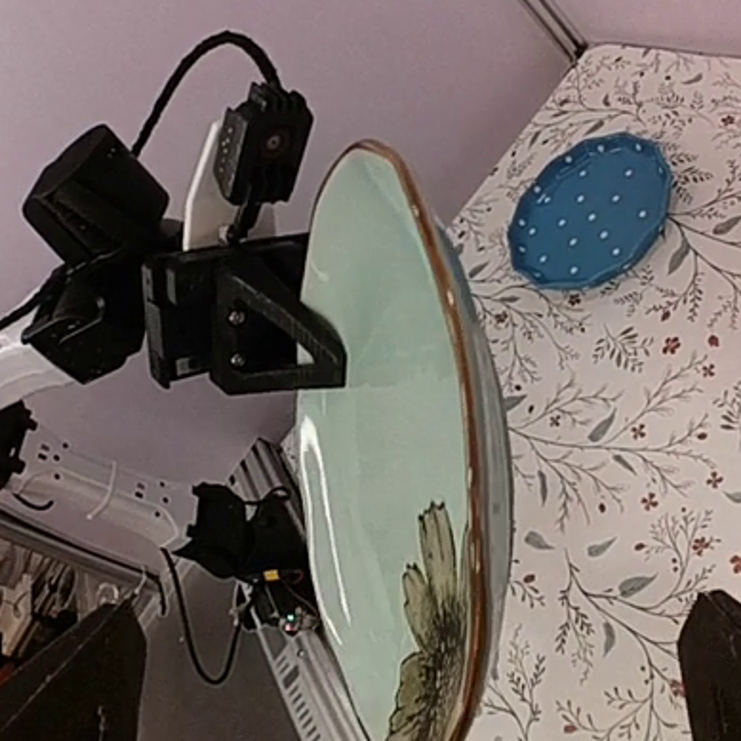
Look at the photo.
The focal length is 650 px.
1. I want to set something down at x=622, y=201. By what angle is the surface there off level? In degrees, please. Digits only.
1
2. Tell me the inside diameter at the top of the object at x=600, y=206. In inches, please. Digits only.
7.0
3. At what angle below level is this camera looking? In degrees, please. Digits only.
34
